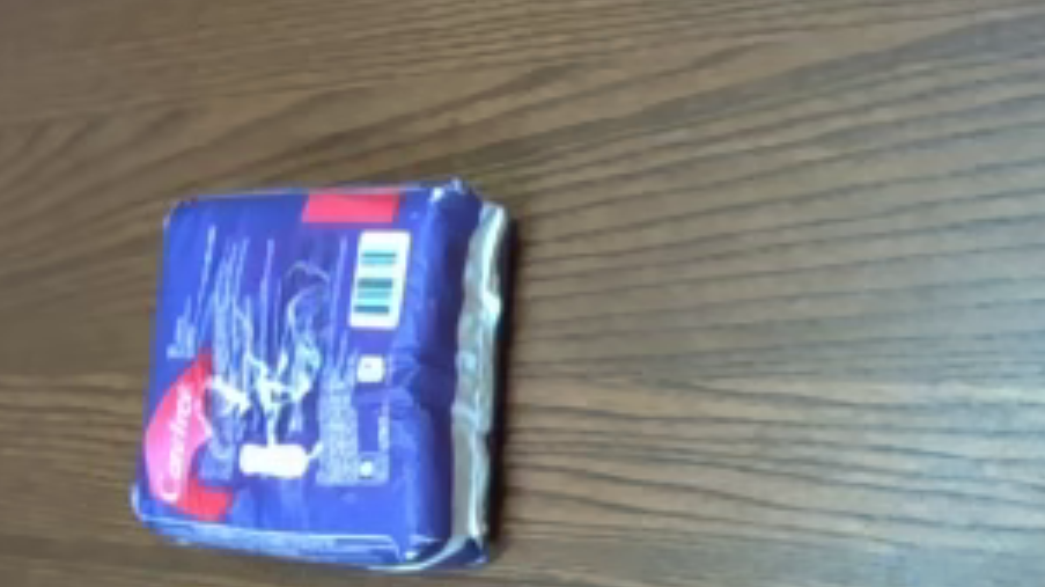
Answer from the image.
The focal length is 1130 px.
width of the purple packet in scene (m)	0.126
lens-to-purple packet distance (m)	0.383
